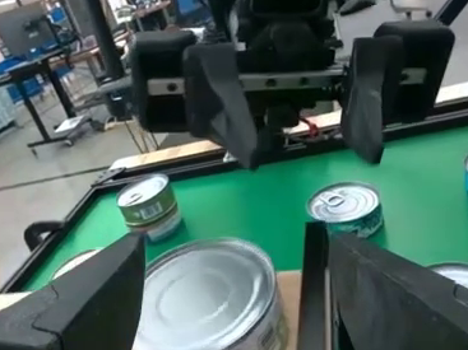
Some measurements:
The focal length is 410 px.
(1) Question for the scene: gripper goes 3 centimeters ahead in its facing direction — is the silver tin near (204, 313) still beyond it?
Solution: yes
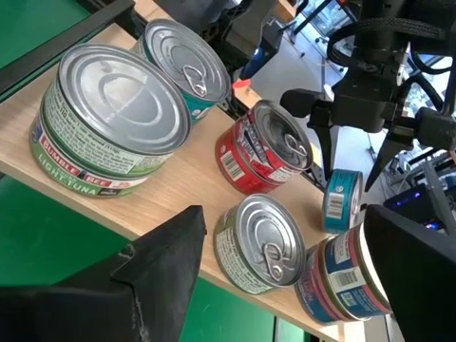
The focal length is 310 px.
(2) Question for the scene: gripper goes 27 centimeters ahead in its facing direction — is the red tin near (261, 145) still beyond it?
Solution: no
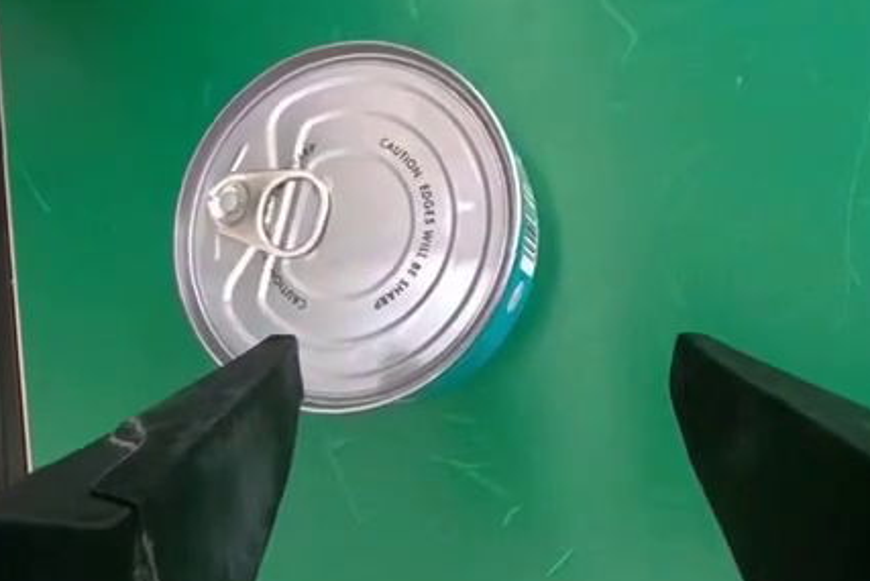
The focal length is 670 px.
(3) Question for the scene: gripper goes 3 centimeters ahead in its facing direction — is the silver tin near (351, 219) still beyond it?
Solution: yes
